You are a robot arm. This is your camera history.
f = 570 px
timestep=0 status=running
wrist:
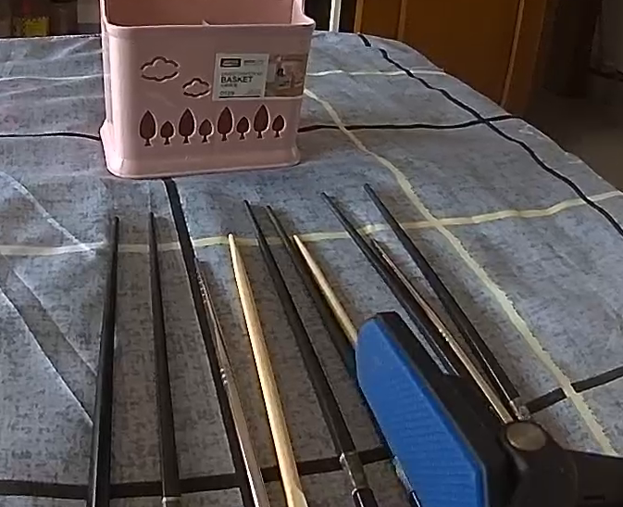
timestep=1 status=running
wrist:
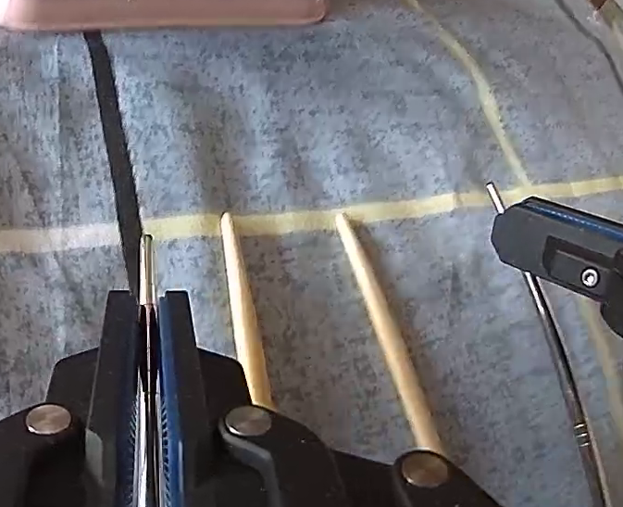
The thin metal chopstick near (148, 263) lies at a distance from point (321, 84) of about 0.10 metres.
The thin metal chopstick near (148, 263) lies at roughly 0.15 metres from the camera.
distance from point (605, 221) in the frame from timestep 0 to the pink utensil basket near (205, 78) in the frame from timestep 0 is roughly 0.33 metres
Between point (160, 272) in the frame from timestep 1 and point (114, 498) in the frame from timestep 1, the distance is 0.09 metres.
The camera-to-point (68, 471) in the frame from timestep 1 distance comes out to 0.07 metres.
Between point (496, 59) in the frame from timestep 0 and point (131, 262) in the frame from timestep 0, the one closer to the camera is point (131, 262) in the frame from timestep 0.
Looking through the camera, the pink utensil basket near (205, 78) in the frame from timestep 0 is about 0.36 metres away.
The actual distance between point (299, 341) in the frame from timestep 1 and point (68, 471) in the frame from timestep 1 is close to 0.09 metres.
